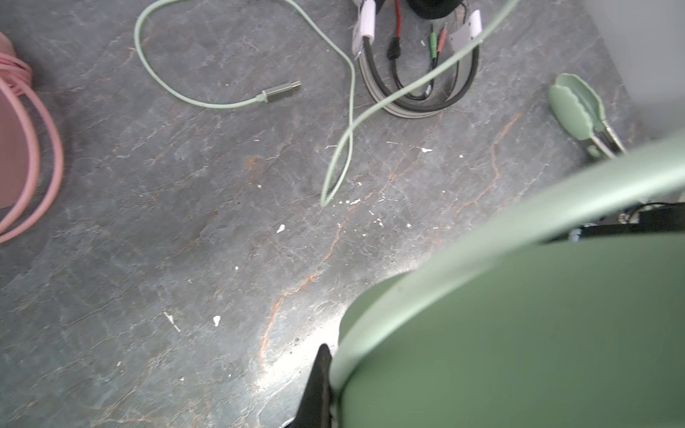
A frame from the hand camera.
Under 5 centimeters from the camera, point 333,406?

no

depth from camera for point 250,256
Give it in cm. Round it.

about 28 centimeters

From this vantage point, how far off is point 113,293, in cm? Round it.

about 25 centimeters

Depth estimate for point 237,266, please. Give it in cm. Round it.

about 28 centimeters

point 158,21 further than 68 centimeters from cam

no

